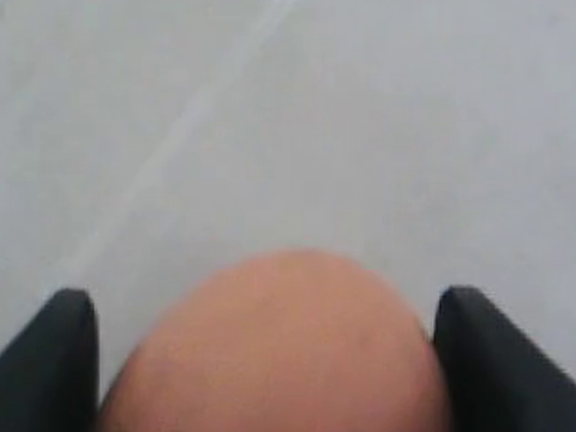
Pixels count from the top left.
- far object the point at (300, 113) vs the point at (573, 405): point at (300, 113)
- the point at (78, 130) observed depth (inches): 6
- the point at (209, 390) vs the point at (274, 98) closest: point at (209, 390)
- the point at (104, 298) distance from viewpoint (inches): 6
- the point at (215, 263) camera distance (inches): 6
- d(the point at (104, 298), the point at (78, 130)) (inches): 1
